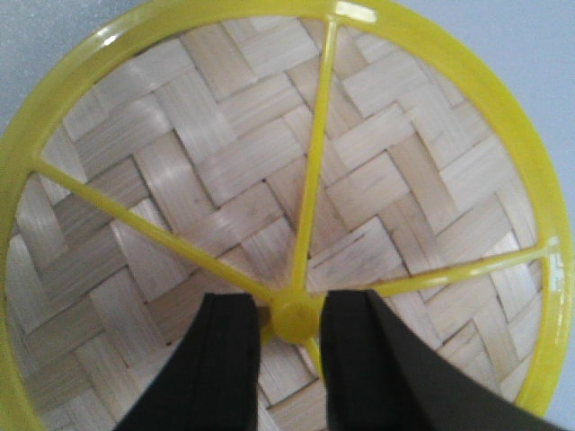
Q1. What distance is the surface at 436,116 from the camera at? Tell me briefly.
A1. The surface at 436,116 sits 6.0 inches from the camera.

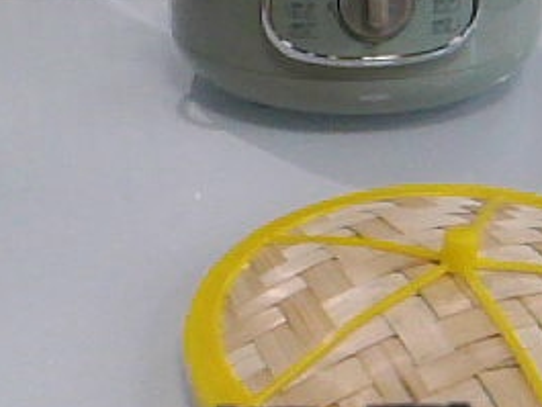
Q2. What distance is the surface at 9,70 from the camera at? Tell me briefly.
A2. The surface at 9,70 sits 28.0 inches from the camera.

